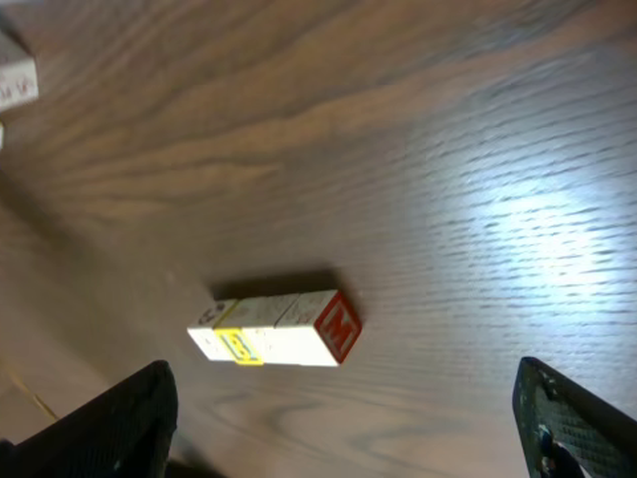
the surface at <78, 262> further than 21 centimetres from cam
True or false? true
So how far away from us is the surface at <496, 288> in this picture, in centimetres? It's 18.3 centimetres away.
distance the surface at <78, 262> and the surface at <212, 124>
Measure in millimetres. roughly 267 millimetres
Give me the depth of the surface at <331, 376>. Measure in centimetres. About 29.2 centimetres from the camera.
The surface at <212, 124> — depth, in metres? Close to 0.215 metres.
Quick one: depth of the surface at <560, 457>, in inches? Around 2.6 inches.
